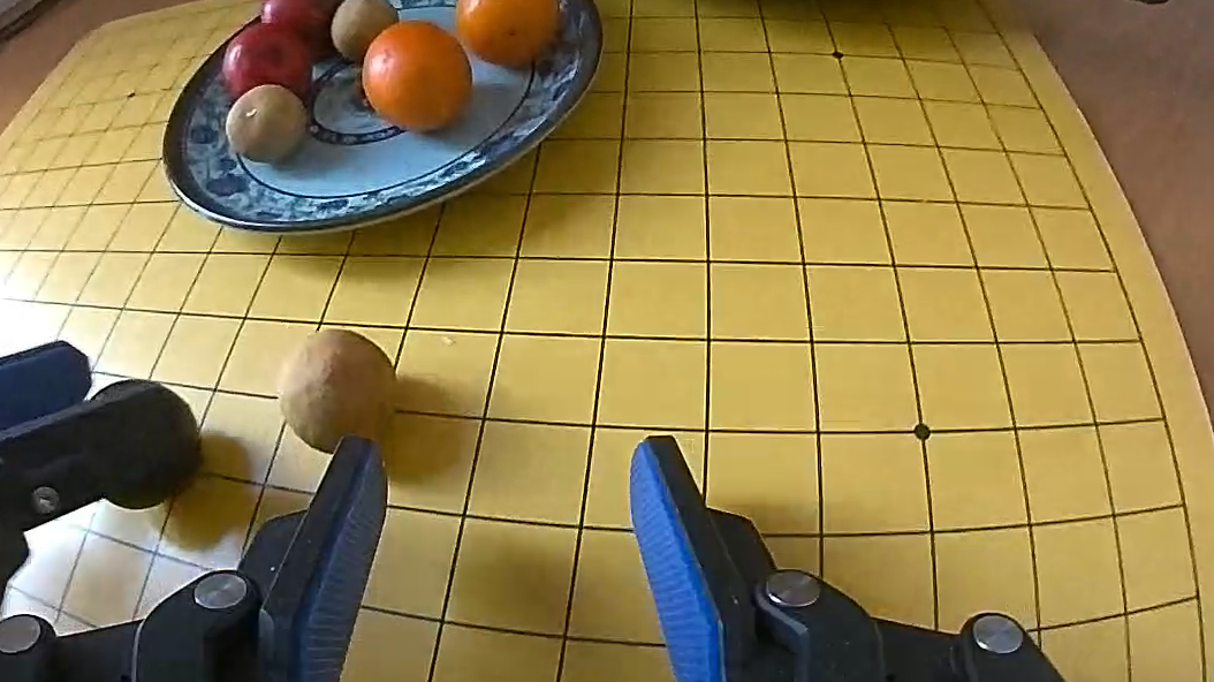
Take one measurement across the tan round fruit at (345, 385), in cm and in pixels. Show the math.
True span ≈ 2.5 cm
Edge pixels: (280, 403), (394, 372)
Span in pixels = √((394 - 280)² + (403 - 372)²) = 118 px
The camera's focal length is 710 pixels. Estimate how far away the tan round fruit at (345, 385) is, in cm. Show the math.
Distance from the camera = focal length · true span / span in pixels = 710 · 2.5 / 118 = 15.0 cm
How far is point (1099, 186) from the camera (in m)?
0.157
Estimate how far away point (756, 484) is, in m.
0.131
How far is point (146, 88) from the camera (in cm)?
27.7
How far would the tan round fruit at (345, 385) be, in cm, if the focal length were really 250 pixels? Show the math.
Distance from the camera = focal length · true span / span in pixels = 250 · 2.5 / 118 = 5.3 cm
